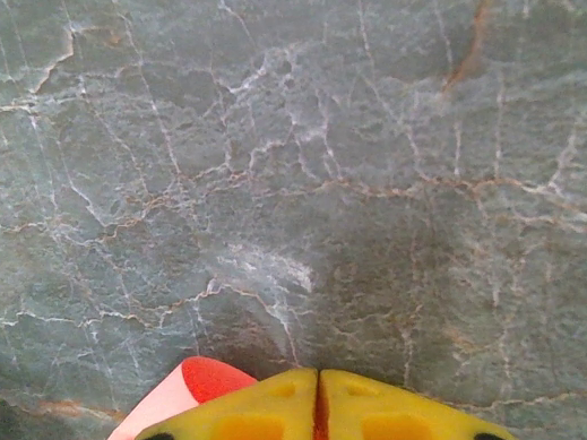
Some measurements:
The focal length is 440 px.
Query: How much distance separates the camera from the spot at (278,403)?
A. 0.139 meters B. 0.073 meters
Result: B. 0.073 meters
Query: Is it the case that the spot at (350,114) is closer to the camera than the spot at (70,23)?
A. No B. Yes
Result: B. Yes
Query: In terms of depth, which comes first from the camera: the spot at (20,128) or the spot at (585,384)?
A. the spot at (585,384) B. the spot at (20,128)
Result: A. the spot at (585,384)
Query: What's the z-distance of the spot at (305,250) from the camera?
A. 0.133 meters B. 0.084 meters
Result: B. 0.084 meters
